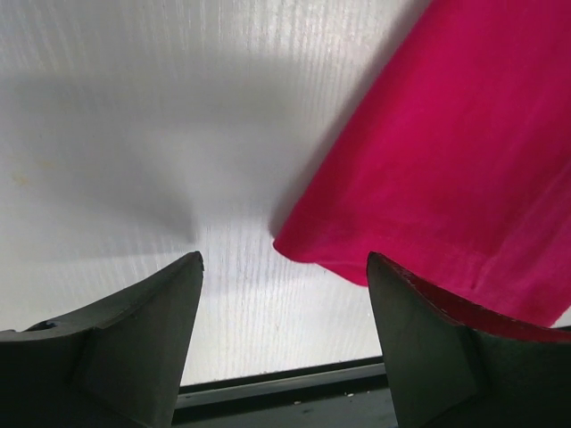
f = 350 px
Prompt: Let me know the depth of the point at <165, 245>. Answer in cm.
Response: 15.2 centimetres

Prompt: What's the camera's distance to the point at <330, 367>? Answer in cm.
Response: 23.6 centimetres

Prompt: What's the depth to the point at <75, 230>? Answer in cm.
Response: 14.0 centimetres

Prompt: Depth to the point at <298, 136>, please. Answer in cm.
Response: 13.7 centimetres

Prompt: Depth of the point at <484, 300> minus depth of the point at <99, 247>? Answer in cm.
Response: 6.6 centimetres

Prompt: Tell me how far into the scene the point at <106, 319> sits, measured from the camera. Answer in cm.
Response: 7.8 centimetres

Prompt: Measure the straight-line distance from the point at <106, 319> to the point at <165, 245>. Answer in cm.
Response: 7.6 centimetres

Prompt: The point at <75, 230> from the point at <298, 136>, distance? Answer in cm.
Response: 9.6 centimetres

